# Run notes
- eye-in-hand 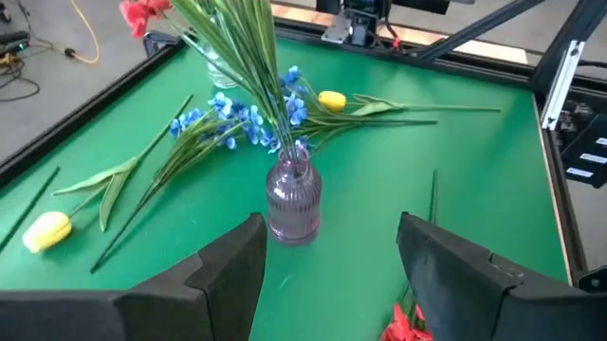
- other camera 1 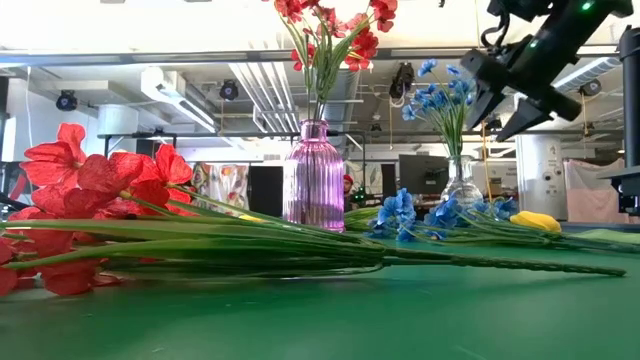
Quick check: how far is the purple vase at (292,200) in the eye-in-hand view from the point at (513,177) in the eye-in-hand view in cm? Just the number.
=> 36
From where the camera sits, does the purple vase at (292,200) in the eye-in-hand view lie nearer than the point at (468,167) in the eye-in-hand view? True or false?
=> true
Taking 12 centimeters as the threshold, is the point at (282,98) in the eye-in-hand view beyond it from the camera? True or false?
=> true
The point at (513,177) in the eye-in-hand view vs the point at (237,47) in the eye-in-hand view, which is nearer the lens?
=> point at (237,47) in the eye-in-hand view
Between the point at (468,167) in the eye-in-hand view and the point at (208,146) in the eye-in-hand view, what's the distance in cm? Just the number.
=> 39
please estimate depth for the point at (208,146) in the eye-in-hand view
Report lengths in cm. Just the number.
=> 44
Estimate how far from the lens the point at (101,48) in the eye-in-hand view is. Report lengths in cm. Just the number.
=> 229
